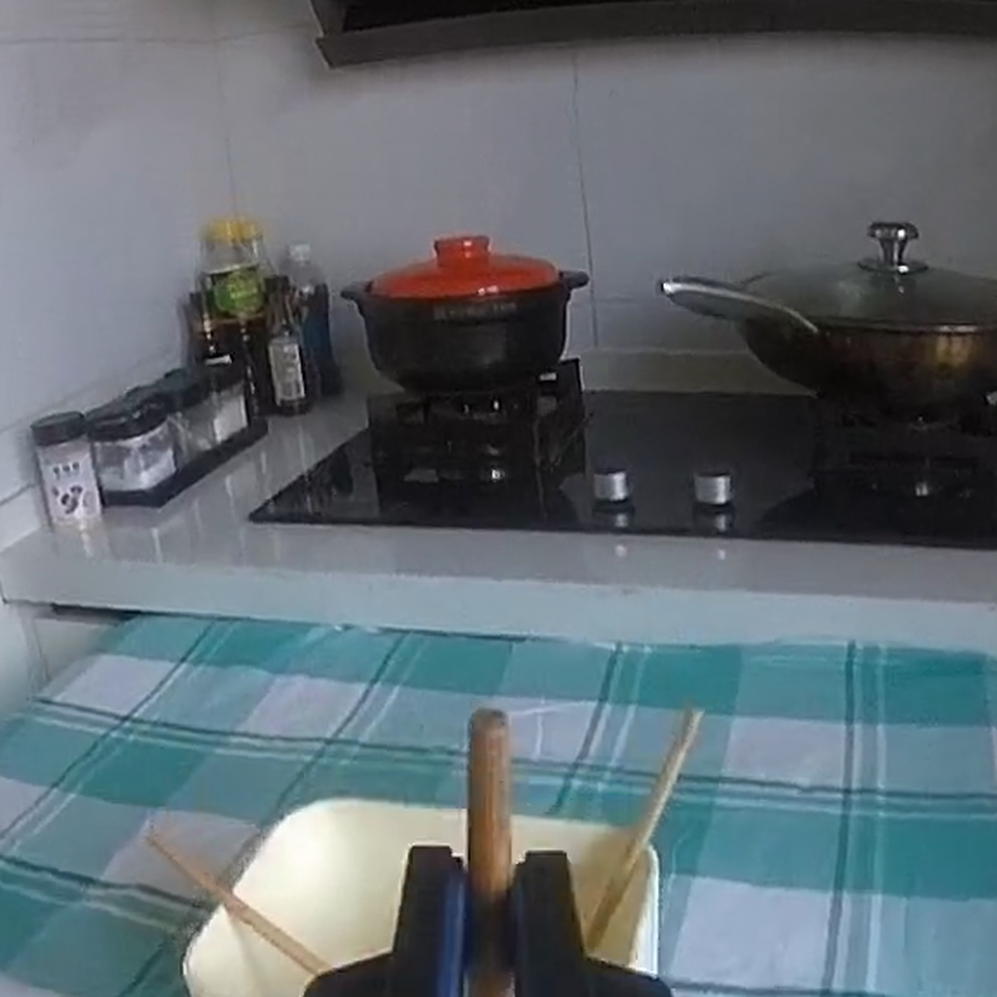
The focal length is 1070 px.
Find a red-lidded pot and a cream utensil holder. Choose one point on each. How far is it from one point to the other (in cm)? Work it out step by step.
Red-lidded pot: at (465, 325), depth: about 97.8 cm
Cream utensil holder: at (327, 921), depth: about 42.3 cm
Gap in the image plane: about 39.1 cm
Depth gap = 97.8 - 42.3 = 55.5 cm
Straight-line distance = sqrt(gap in the image plane^2 + depth gap^2) = sqrt(39.1^2 + 55.5^2) = 67.9 cm
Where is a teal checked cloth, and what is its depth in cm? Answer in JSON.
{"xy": [932, 869], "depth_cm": 53.4}
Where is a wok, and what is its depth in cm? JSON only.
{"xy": [880, 334], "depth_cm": 79.9}
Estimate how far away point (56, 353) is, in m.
1.026
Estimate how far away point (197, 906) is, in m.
0.571
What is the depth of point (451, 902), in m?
0.109
